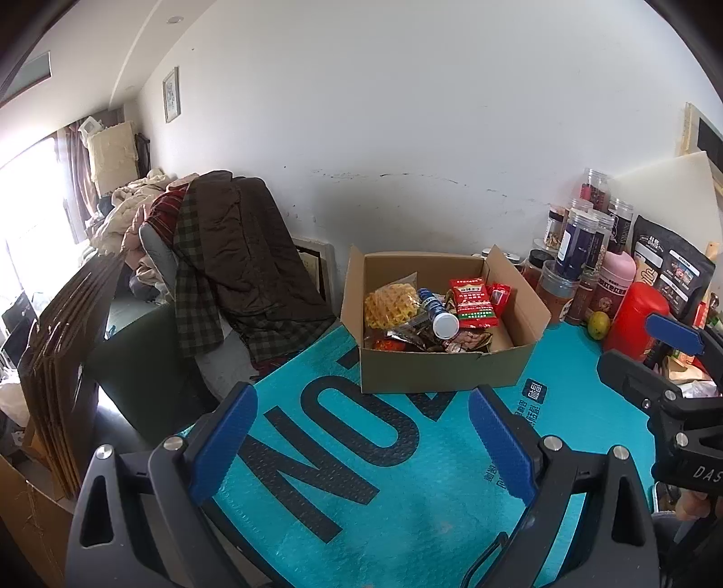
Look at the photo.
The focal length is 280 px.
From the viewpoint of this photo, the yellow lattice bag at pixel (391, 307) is 40 cm away.
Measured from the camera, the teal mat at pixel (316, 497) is 24 cm away.
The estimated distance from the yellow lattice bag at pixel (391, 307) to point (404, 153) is 49 cm.
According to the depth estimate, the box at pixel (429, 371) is 32 cm from the camera.
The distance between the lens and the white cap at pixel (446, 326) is 33 cm.
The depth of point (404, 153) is 66 cm.
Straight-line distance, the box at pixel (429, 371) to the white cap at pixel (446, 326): 6 cm.
